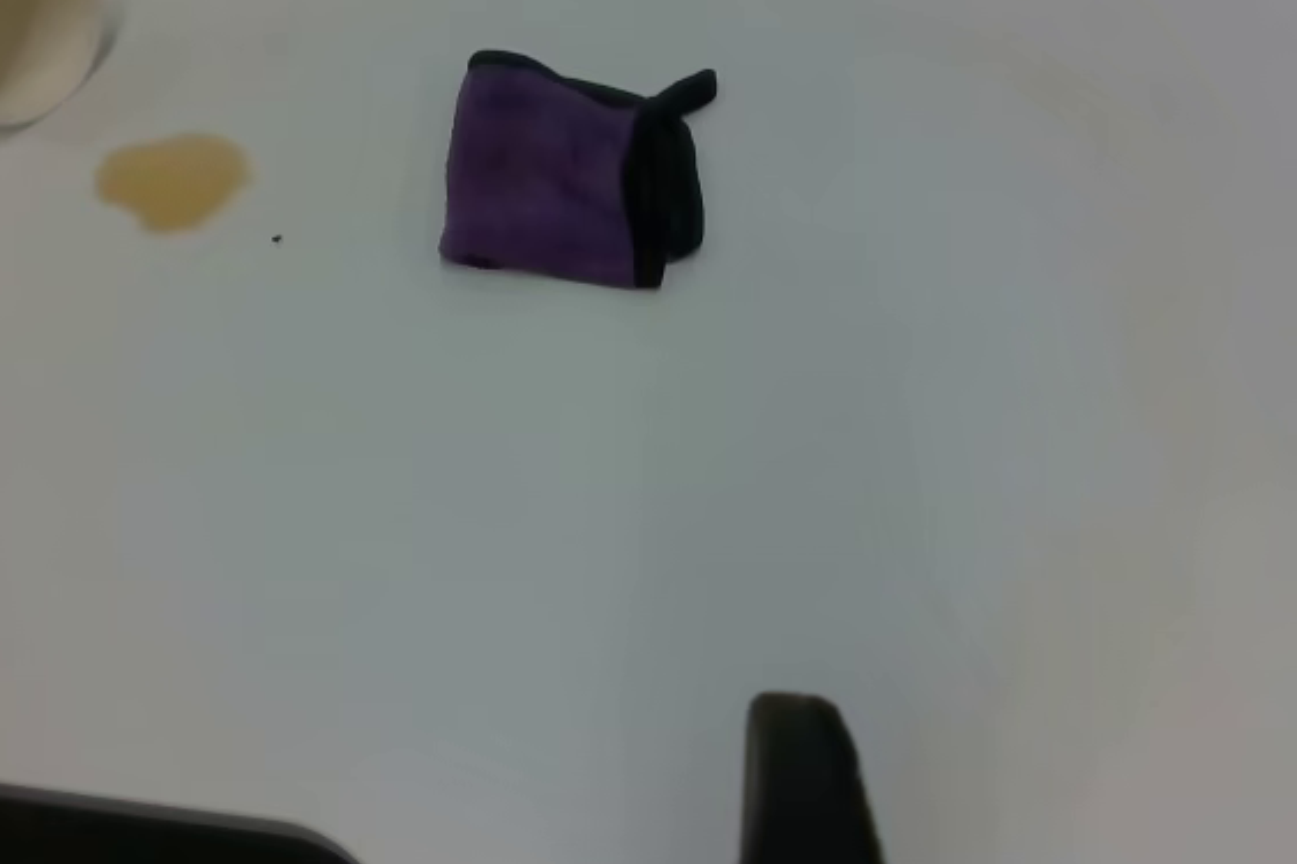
Does the right side of the frame lie nearer to the stain at pixel <173, 183> than the left side does? Answer: No.
To push the stain at pixel <173, 183> off the nearer of the photo's left and right edges, which side of it do I poke, left or right? Answer: Right.
